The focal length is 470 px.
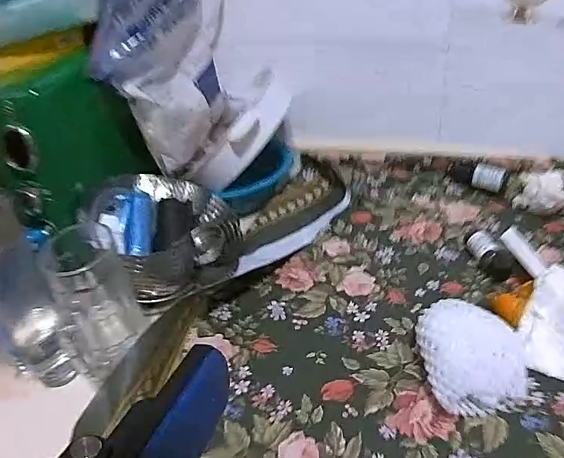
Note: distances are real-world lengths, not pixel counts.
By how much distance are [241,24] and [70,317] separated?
0.459m

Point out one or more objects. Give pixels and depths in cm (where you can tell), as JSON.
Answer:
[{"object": "white foam net", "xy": [471, 359]}, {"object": "green box", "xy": [53, 126], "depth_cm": 43.0}, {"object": "floral cloth", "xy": [382, 446], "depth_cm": 33.4}, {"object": "small dark bottle", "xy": [489, 252], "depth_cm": 47.9}]

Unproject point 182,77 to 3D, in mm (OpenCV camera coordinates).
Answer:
(-127, -177, 535)

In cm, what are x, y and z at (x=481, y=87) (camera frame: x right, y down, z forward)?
(27.5, -20.4, 59.5)

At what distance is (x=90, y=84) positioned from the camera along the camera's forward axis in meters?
0.465

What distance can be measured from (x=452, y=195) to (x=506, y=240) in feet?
0.566

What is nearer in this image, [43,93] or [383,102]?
[43,93]

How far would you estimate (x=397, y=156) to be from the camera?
673 mm

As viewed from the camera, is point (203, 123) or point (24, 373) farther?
point (203, 123)

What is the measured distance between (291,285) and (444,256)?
7.07 inches

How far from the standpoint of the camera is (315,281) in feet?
1.669

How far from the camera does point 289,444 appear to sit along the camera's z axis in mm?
347

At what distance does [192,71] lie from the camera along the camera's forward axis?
1.799ft

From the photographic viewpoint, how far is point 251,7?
2.012 ft

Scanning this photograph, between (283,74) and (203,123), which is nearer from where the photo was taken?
(203,123)

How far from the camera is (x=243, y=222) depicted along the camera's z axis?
59.2 cm

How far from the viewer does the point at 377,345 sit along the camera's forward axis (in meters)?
0.421

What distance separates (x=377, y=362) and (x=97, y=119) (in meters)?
0.388
